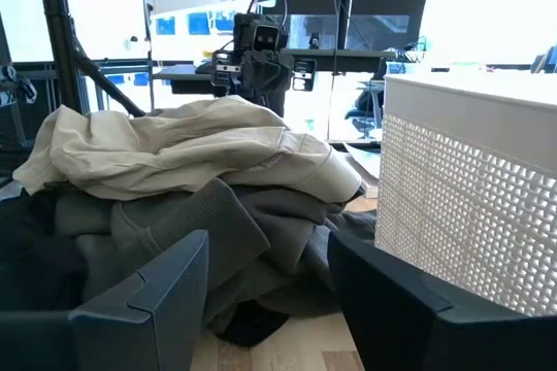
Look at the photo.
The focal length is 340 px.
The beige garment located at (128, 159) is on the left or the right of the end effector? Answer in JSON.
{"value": "left"}
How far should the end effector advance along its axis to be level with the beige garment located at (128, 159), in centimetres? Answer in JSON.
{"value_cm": 21.3}
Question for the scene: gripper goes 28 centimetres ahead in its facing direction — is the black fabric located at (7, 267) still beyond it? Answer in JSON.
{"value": false}
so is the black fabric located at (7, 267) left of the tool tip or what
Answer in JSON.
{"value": true}
